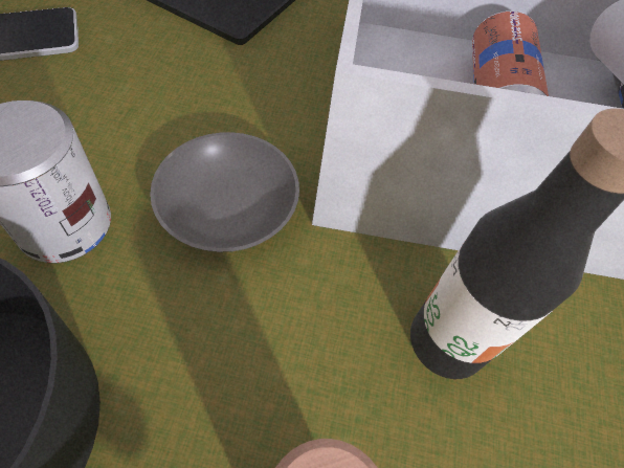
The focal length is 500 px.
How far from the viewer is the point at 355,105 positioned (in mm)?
309

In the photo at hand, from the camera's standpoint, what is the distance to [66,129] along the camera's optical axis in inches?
12.90

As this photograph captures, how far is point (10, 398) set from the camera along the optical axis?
34.0 cm

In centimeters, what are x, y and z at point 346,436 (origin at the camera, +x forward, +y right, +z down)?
(35.0, 2.3, 13.6)

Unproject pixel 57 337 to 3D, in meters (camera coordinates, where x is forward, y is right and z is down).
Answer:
(0.274, -0.138, 0.056)

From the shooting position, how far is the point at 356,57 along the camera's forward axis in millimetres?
549

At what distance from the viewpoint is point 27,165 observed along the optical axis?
1.014 feet

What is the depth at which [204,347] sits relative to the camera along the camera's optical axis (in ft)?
1.221

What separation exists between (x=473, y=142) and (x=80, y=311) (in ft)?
1.008

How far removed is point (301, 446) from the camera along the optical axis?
221 millimetres

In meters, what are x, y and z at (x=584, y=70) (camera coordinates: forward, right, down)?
(0.568, 0.314, -0.188)

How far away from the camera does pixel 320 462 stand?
21.6 cm

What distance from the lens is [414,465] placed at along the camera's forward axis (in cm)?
34.4

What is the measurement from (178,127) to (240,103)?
2.67 inches
